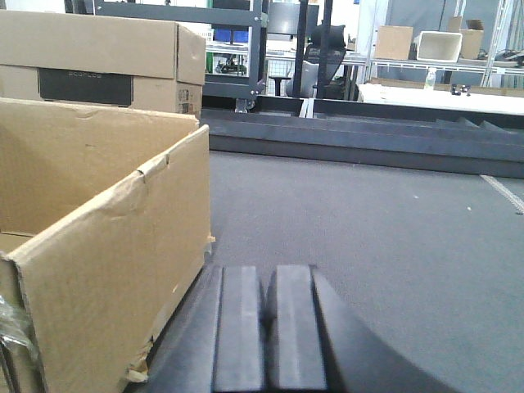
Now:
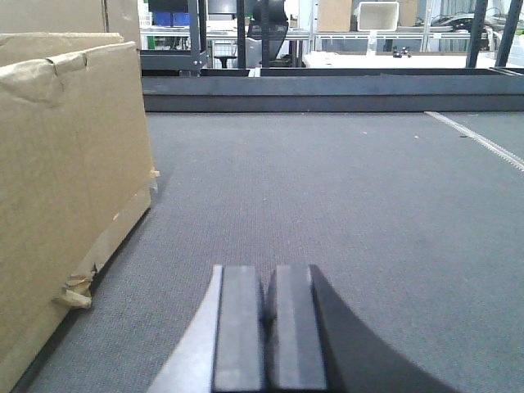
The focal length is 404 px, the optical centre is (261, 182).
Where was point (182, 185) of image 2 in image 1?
[233, 244]
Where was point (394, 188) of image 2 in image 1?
[441, 274]
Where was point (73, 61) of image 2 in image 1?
[158, 165]
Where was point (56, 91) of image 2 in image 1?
[142, 198]
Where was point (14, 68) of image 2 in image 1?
[113, 191]
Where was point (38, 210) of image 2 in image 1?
[117, 308]
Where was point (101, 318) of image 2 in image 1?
out of view
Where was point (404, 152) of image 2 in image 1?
[455, 227]
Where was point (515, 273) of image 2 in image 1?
out of view
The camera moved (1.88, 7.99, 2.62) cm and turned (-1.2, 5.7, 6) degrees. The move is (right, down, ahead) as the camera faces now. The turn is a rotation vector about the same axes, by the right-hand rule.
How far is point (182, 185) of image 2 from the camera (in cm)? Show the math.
Same point in image 1: (233, 244)
Lens distortion: small
Corrected for the turn = (233, 244) rotated by (1.2, -5.7, -6) degrees = (199, 241)
Shift in y = 241 - 185 = 56 px
Pixels from centre = 241 - 182 = 59 px
Depth = (focal length · move down - pixels from centre · move ahead) / shift = (404 · 7.99 - 59 · 2.62) / 56 = (3227.96 - 154.58) / 56 = 3073.38 / 56 = 54.9 cm
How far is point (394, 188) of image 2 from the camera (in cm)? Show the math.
Same point in image 1: (441, 274)
Lens distortion: small
Corrected for the turn = (441, 274) rotated by (1.2, -5.7, -6) degrees = (402, 245)
Shift in y = 245 - 188 = 57 px
Pixels from centre = 245 - 182 = 63 px
Depth = (focal length · move down - pixels from centre · move ahead) / shift = (404 · 7.99 - 63 · 2.62) / 57 = (3227.96 - 165.06) / 57 = 3062.9 / 57 = 53.7 cm
